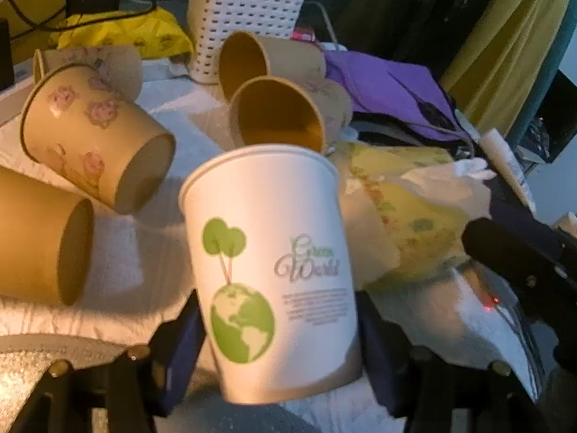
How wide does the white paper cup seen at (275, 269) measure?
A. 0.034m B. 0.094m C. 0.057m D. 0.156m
C
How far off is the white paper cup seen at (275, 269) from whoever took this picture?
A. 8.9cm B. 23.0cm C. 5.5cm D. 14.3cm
A
